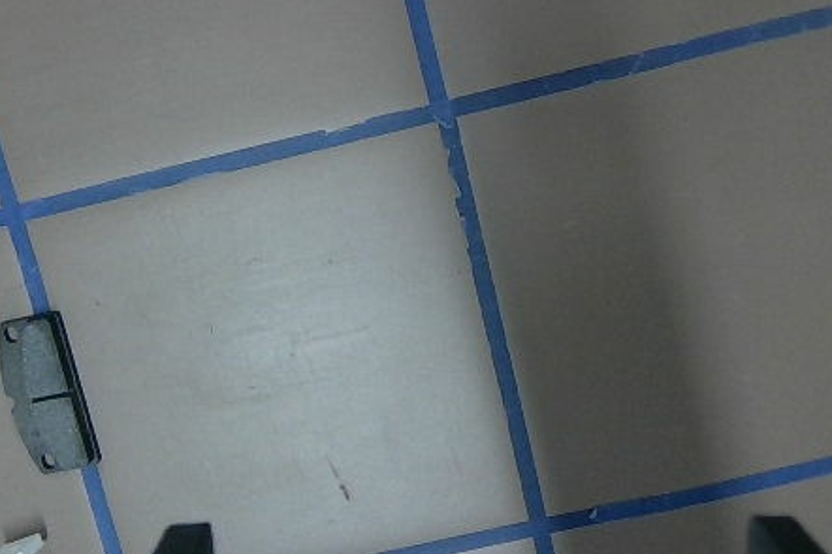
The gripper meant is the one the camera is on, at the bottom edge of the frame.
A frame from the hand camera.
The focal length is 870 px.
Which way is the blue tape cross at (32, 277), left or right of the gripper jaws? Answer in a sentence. To center on the blue tape cross at (32, 277), the arm must translate left.
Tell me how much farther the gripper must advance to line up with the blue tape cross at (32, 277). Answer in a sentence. Ignoring sideways offset, the blue tape cross at (32, 277) is ahead of the fingertips along the gripper's pointing direction by 31.7 cm.
